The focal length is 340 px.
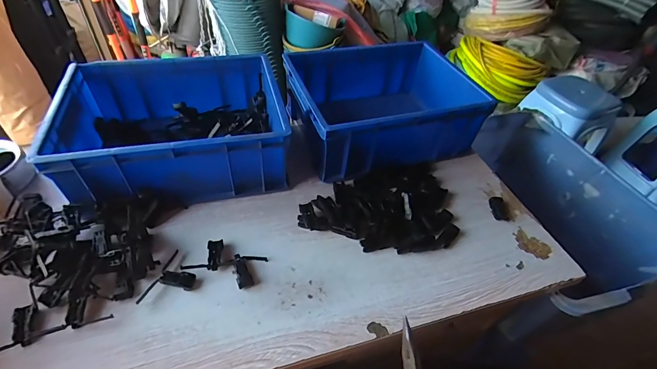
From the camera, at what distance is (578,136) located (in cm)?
156.0

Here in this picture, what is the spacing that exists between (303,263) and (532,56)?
1.632m

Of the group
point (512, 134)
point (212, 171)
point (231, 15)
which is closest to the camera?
point (212, 171)

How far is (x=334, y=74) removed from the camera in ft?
2.415

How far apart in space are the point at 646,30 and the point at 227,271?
191.3cm

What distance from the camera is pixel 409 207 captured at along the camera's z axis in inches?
21.49

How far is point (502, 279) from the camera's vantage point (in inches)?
19.68

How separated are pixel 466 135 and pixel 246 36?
3.840ft

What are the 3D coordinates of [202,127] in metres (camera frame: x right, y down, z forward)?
(-0.252, -0.114, 0.678)

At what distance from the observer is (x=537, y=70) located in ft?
5.342

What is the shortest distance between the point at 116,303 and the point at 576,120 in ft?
5.425

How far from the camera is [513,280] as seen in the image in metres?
0.499

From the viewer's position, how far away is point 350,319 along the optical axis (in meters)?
0.446

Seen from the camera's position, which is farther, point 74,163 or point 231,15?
point 231,15

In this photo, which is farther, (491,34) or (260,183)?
(491,34)

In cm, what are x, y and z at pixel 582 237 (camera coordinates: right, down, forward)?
(64.5, 13.6, 86.2)

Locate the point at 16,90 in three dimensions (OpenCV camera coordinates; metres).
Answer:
(-1.378, -0.413, 1.499)

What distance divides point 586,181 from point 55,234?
1.057m

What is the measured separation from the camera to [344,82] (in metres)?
0.759

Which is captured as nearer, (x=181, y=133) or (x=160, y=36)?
(x=181, y=133)

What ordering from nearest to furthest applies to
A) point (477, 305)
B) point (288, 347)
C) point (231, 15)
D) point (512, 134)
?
1. point (288, 347)
2. point (477, 305)
3. point (512, 134)
4. point (231, 15)

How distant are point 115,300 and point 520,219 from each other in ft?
2.054

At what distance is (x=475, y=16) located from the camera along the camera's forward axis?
1.712 metres
